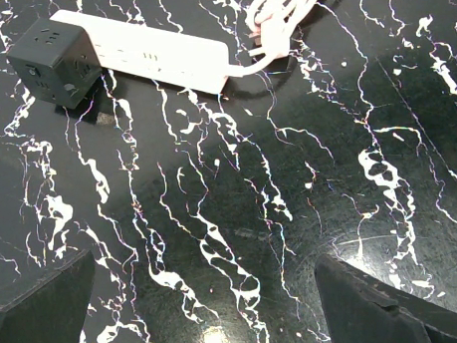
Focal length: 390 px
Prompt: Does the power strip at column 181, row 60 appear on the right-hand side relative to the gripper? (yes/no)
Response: No

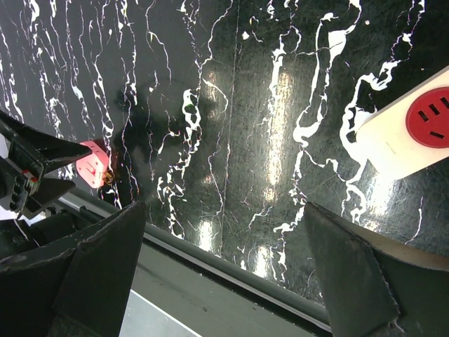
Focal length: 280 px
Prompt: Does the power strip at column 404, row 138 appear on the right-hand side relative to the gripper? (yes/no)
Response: Yes

